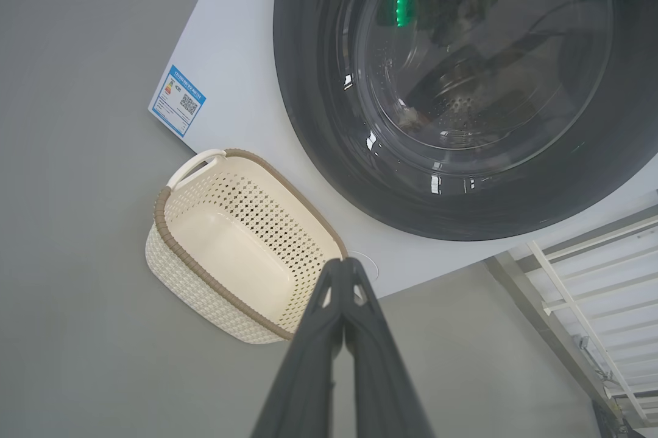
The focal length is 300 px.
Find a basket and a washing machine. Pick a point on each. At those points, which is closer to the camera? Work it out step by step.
Basket: at (242, 244), depth ~ 53.5 cm
Washing machine: at (466, 122), depth ~ 40.9 cm
Comparison: 40.9 < 53.5
Closer: washing machine
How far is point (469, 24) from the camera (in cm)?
34.4
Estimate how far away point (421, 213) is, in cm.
43.2
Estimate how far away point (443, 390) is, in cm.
76.3
